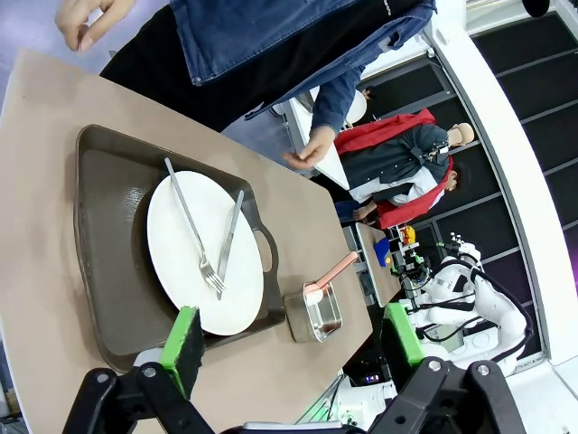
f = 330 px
viewer distance to the spot at x=113, y=345 (m): 0.298
viewer distance to the spot at x=360, y=190 (m): 2.105
viewer distance to the spot at x=431, y=70 (m): 4.465
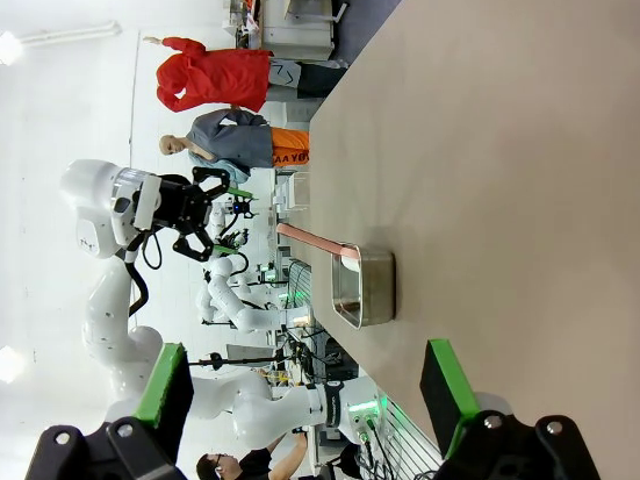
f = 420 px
viewer distance to the spot at x=601, y=387 (m): 0.233
viewer distance to the spot at x=469, y=169 (m): 0.409
viewer distance to the spot at x=45, y=307 (m): 3.823
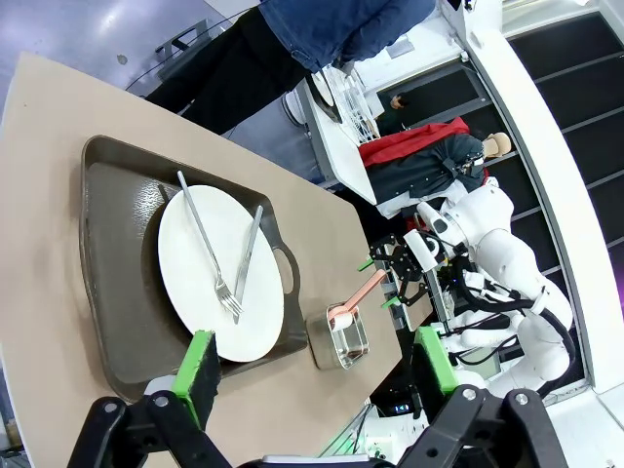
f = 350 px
viewer distance to the spot at x=548, y=253 (m): 3.976
viewer distance to the spot at x=39, y=229 (m): 0.267
viewer distance to the spot at x=537, y=109 (m): 3.860
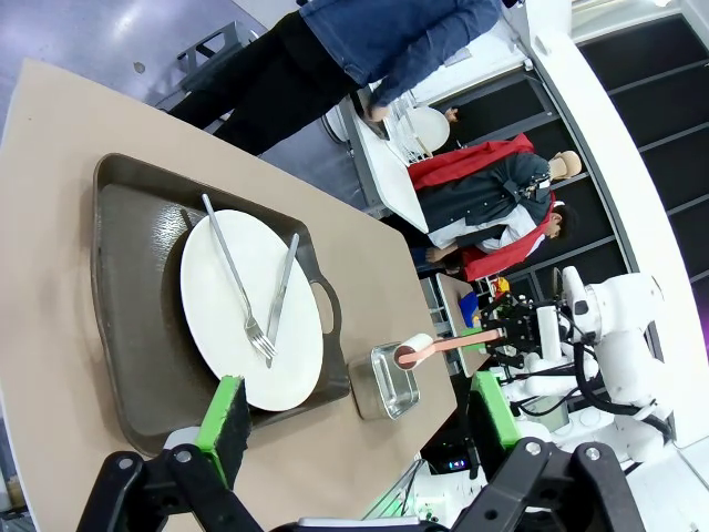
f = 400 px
viewer distance to the spot at x=541, y=190 (m): 1.891
viewer distance to the spot at x=238, y=339 (m): 0.442
viewer distance to the spot at x=490, y=143 (m): 2.015
